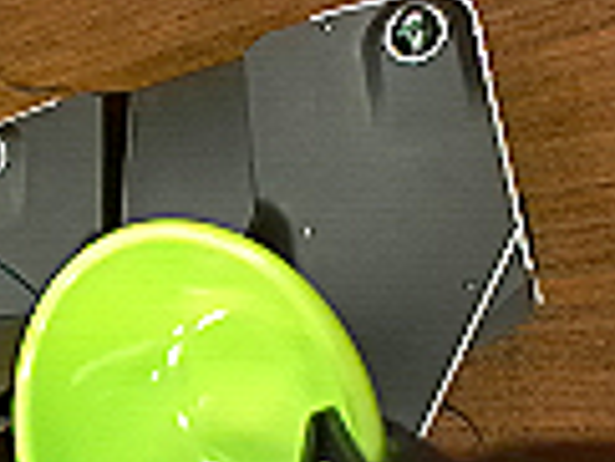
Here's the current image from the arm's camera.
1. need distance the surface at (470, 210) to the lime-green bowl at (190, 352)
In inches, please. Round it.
12 inches
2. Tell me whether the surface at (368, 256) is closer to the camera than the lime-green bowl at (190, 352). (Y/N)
N
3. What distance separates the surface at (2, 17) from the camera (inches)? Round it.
32 inches
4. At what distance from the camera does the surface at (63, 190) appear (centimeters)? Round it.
55 centimeters
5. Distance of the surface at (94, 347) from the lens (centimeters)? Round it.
15 centimeters
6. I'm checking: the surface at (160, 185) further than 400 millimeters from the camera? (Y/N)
Y
